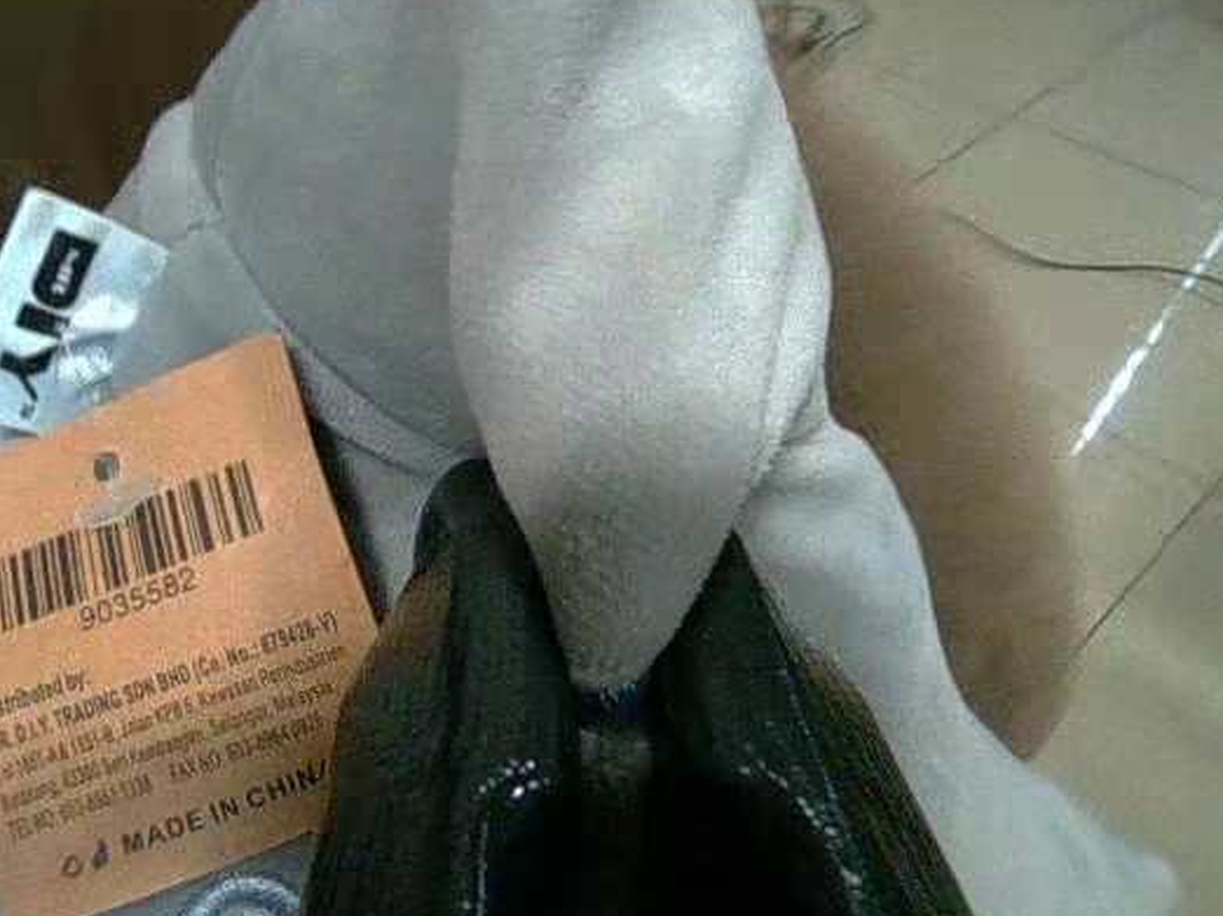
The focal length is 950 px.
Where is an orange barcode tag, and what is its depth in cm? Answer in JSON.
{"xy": [137, 631], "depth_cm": 10.7}
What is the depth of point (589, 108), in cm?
7.7
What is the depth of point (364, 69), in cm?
9.8
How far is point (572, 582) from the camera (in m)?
0.067
